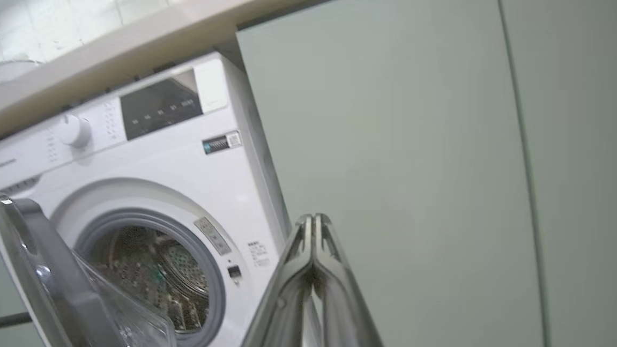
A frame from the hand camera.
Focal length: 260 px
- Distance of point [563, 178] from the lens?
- About 43.2 cm.
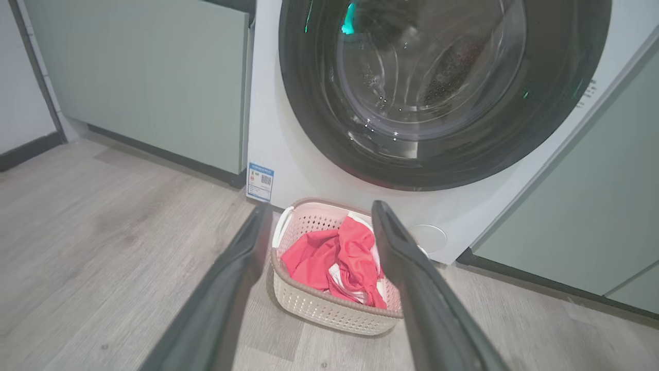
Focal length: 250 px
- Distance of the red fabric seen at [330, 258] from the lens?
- About 55.9 cm.
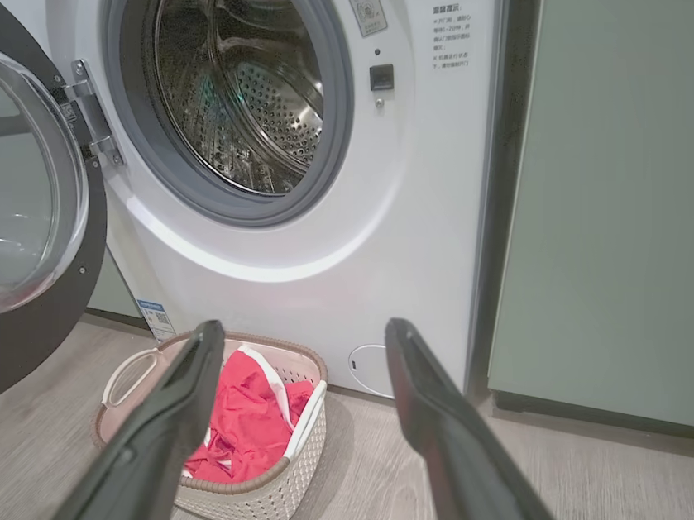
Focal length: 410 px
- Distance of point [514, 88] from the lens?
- About 40.5 cm.
